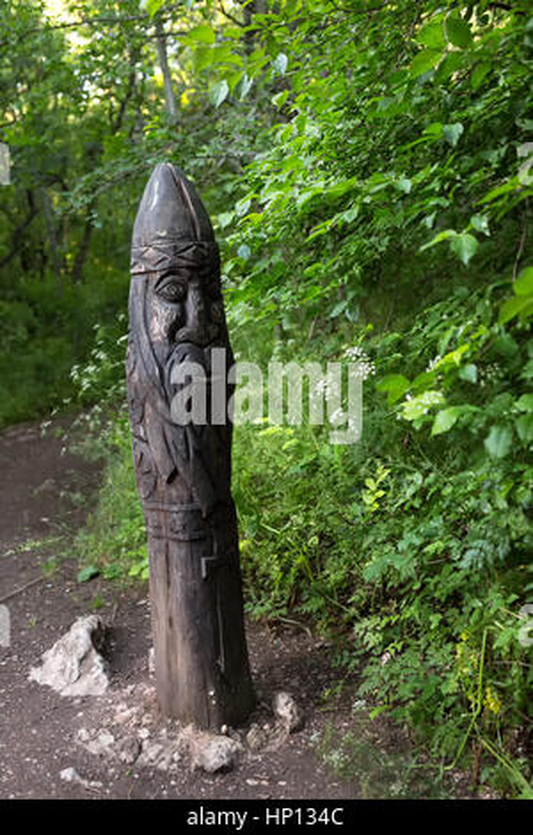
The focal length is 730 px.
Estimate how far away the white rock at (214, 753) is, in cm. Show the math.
Edge pixels: (188, 749), (240, 749)
True size: about 21.5 cm
Size in pixels = 240 - 188 = 52 px
Depth = focal length * true size / size in pixels = 730 * 21.5 / 52 = 301.8 cm
